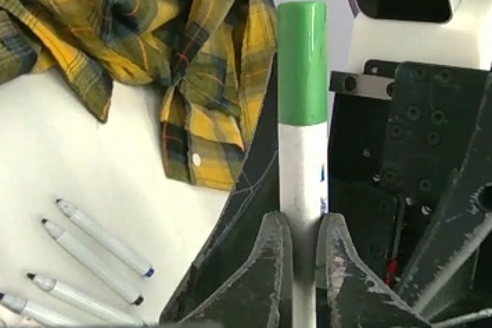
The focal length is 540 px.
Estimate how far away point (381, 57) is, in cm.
22.0
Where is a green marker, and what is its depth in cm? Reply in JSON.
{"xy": [302, 64], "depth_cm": 13.0}
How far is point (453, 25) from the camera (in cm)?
20.4
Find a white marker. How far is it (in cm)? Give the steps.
Position in the image: (115, 247)
Edges: (56, 200), (153, 275)
Size in pixels = √((153 − 56)² + (275 − 200)²) = 123 px
Actual size ≈ 8.5 cm
Depth = focal length × actual size / size in pixels = 540 × 8.5 / 123 = 37.3 cm
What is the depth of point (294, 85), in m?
0.13
